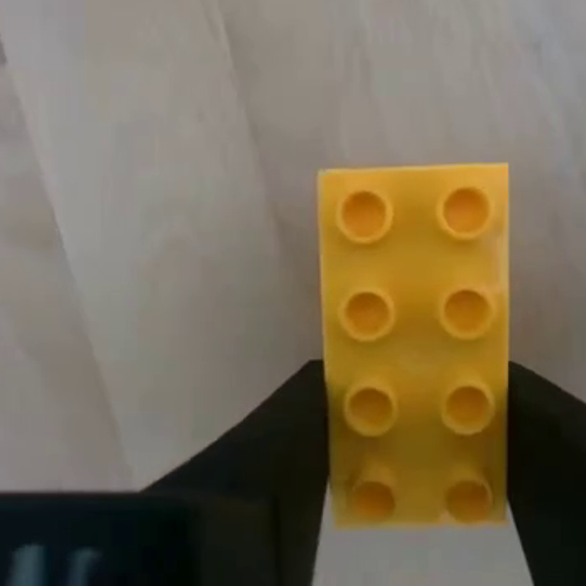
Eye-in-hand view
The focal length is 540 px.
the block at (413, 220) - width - 3.1 centimeters
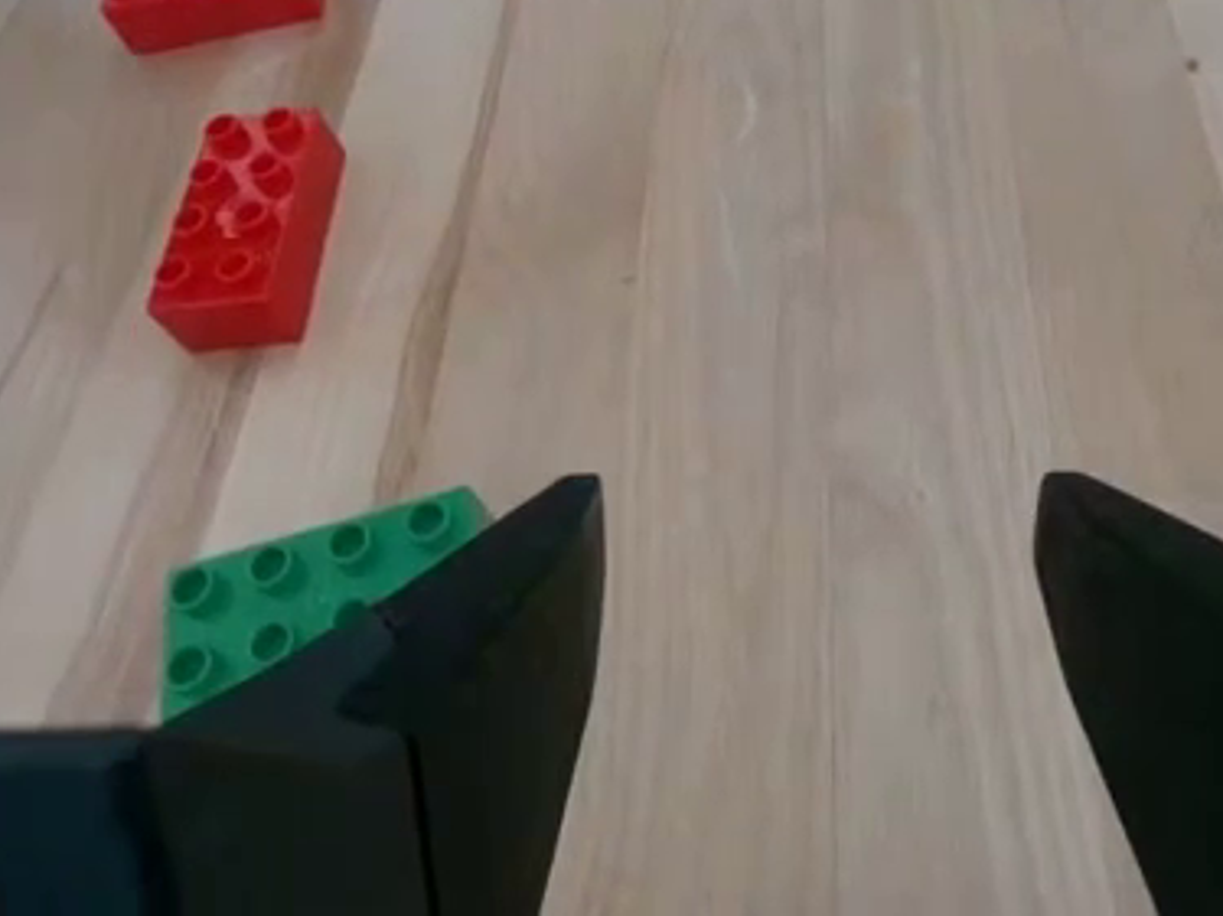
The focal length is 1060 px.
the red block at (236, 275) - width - 3.5 centimeters
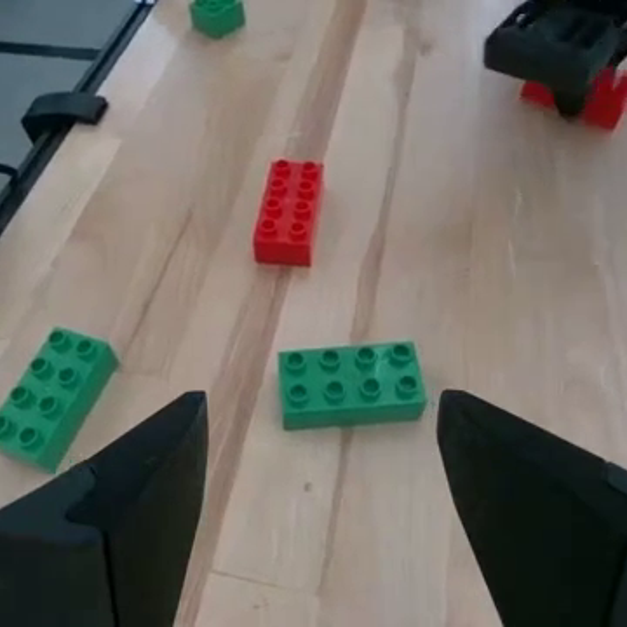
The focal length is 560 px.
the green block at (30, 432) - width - 3.5 centimeters
